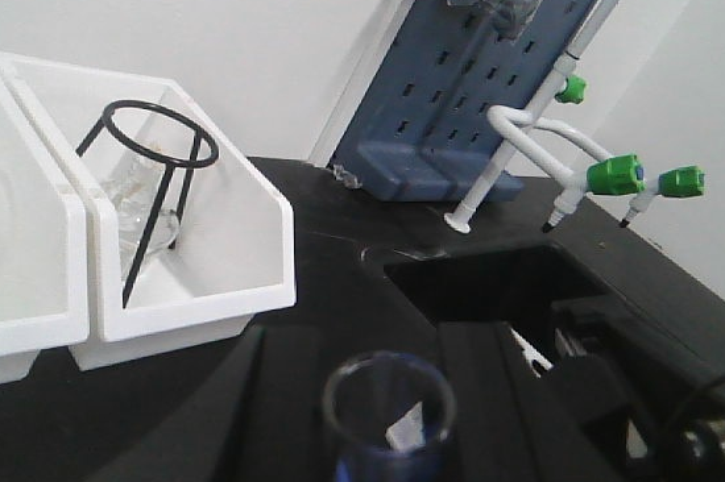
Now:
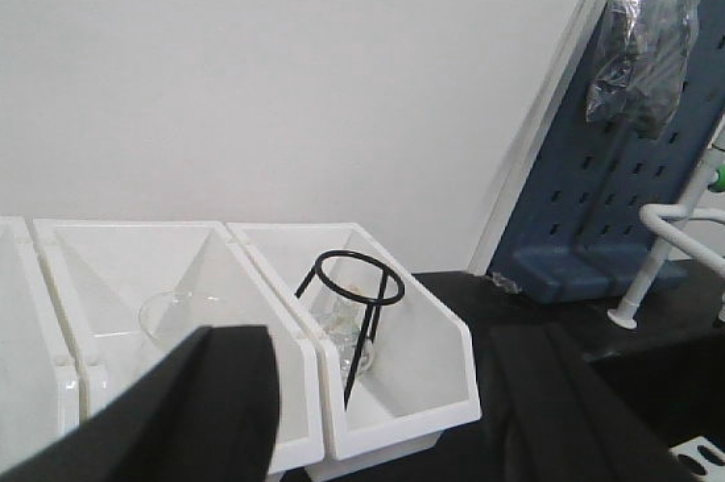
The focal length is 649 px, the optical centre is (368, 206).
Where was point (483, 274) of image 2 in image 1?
[324, 166]
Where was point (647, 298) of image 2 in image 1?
[484, 204]
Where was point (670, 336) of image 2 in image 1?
[500, 243]
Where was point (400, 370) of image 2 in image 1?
[208, 250]
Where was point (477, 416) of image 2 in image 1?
[291, 302]
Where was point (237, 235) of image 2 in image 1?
[3, 66]
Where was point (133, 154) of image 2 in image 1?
out of view
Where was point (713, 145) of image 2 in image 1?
[567, 52]
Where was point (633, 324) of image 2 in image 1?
[467, 229]
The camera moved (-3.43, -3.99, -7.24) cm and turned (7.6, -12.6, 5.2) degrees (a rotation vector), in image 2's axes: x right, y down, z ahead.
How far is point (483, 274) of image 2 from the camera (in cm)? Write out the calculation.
Same point in image 1: (324, 166)
Lens distortion: small
Without the rotation = (324, 166) rotated by (-7.6, 12.6, -5.2) degrees = (468, 250)
Disparity in y = 250 - 274 = -24 px
Pixels from centre = 250 - 206 = 44 px
Depth = (focal length · move down - pixels from centre · move ahead) / disparity = (649 · (-3.99) - 44 · (-7.24)) / (-24) = (-2589.51 - (-318.56)) / (-24) = -2270.95 / (-24) = 94.6 cm
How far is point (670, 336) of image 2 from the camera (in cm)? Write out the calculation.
Same point in image 1: (500, 243)
Lens distortion: small
Without the rotation = (500, 243) rotated by (-7.6, 12.6, -5.2) degrees = (669, 317)
Disparity in y = 317 - 336 = -19 px
Pixels from centre = 317 - 206 = 111 px
Depth = (focal length · move down - pixels from centre · move ahead) / disparity = (649 · (-3.99) - 111 · (-7.24)) / (-19) = (-2589.51 - (-803.64)) / (-19) = -1785.87 / (-19) = 94.0 cm
